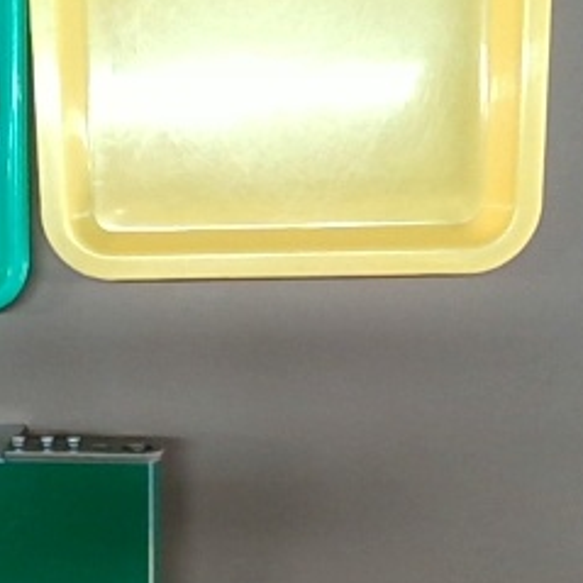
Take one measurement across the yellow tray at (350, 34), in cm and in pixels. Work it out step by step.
Actual span ≈ 26.4 cm
Edges: (32, 34), (547, 34)
Apparent span = 547 - 32 = 515 px
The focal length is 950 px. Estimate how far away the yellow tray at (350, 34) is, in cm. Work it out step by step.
Distance = focal length × actual span / apparent span = 950 × 26.4 / 515 = 48.7 cm
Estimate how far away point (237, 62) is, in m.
0.509
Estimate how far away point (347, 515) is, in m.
0.556
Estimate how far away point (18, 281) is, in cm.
51.6
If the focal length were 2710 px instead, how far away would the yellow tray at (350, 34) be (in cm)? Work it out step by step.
Distance = focal length × actual span / apparent span = 2710 × 26.4 / 515 = 138.9 cm
